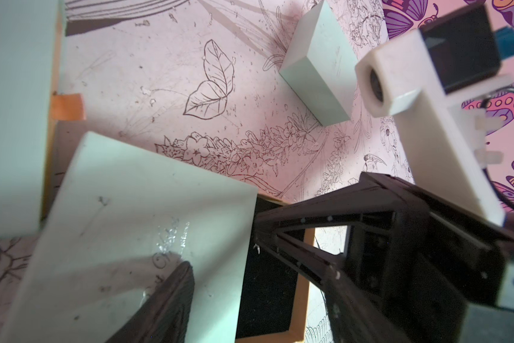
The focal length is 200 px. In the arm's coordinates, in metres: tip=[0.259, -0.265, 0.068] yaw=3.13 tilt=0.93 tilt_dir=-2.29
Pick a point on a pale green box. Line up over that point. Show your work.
Pale green box: at (320, 61)
Spot straight below the gripper: (231, 263)
Gap right in the picture: about 0.096 m
Gap up in the picture: about 0.160 m
Picture right, in the arm's axes = (cos(yaw), sin(yaw)) = (cos(3.13), sin(3.13)) = (-1.000, 0.012)
Picture up, in the arm's axes = (-sin(yaw), cos(yaw)) = (-0.012, -1.000)
Move = gap right * picture right + gap up * picture up = 0.096 * (-1.000, 0.012) + 0.160 * (-0.012, -1.000) = (-0.098, -0.159) m
Goal = tip + move = (0.259, -0.265) + (-0.098, -0.159) = (0.161, -0.424) m
Length of the move = sqrt((-0.098)^2 + (-0.159)^2) = 0.187 m
Lined up before the move (within 0.02 m)? 0.187 >= 0.02, so no
